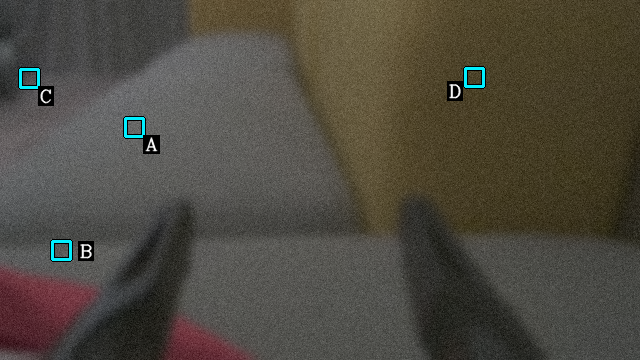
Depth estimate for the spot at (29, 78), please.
3.26 metres
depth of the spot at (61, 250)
0.49 metres
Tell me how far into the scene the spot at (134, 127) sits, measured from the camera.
0.92 metres
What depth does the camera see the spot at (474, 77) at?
0.57 metres
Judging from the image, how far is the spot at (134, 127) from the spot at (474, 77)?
0.62 metres
